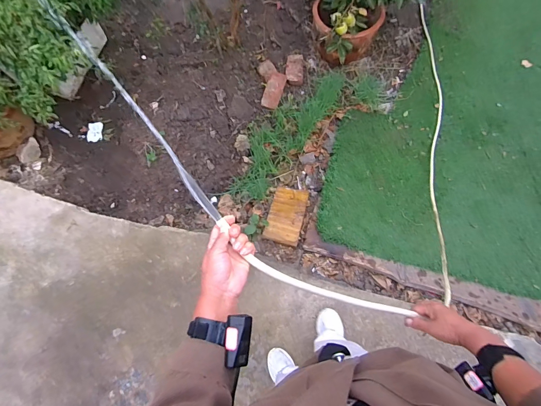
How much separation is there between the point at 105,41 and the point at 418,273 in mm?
2418

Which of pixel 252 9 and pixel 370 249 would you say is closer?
pixel 370 249

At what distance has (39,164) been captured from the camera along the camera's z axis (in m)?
1.949

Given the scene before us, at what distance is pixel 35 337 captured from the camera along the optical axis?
142.0 cm

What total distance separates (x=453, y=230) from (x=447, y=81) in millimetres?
1049

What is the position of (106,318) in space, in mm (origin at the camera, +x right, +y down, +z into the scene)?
(-727, 512, 1452)

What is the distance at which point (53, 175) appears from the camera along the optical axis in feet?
6.280

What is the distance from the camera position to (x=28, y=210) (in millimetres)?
1647

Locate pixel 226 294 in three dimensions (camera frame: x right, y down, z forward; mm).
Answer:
(-68, 142, 505)

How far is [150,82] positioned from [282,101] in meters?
0.859

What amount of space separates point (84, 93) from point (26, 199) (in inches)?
32.50

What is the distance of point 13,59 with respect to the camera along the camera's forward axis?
1647mm

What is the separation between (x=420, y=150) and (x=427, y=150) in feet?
0.142

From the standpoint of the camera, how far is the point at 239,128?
1.924 metres

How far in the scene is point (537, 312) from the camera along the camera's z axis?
59.24 inches

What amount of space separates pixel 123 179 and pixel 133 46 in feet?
3.407

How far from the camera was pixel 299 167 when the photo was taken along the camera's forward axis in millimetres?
1862

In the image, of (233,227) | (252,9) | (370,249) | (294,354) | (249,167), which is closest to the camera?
(233,227)

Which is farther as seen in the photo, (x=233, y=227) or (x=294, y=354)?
(x=294, y=354)

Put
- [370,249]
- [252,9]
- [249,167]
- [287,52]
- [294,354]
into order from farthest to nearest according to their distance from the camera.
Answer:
[252,9]
[287,52]
[249,167]
[370,249]
[294,354]

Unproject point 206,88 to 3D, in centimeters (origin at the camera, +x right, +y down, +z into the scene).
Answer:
(-36.9, -66.5, 189.6)

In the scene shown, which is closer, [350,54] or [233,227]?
[233,227]

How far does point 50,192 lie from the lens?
6.092 ft
